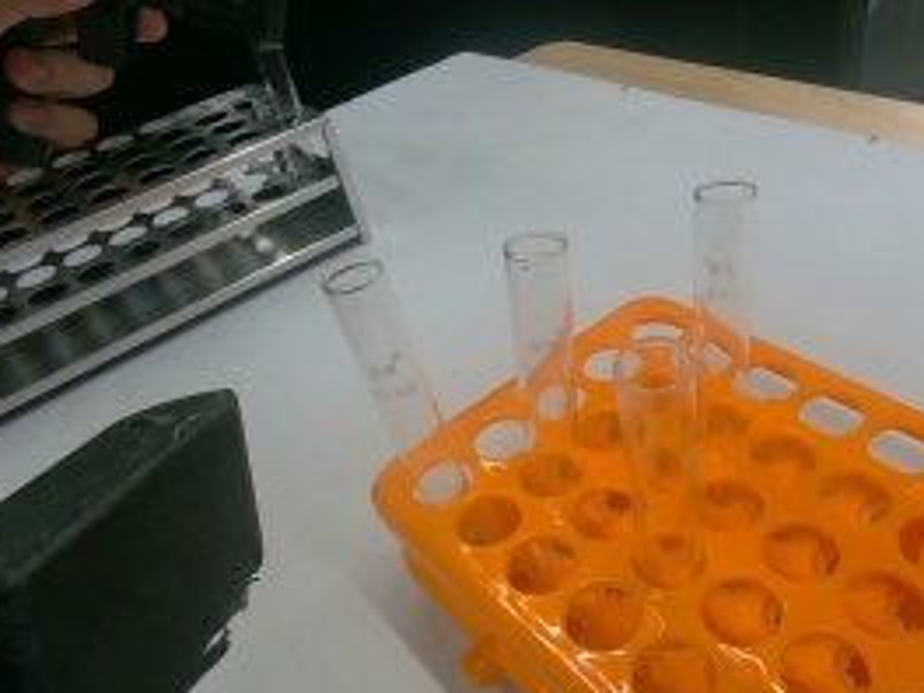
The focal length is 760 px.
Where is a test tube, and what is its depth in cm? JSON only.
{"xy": [358, 288], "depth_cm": 17.4}
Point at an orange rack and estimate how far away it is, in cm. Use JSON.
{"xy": [838, 687], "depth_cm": 15.9}
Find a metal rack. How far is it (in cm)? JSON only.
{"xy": [127, 271], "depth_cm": 36.3}
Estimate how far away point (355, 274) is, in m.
0.181
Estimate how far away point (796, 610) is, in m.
0.170
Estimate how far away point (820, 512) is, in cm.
18.9
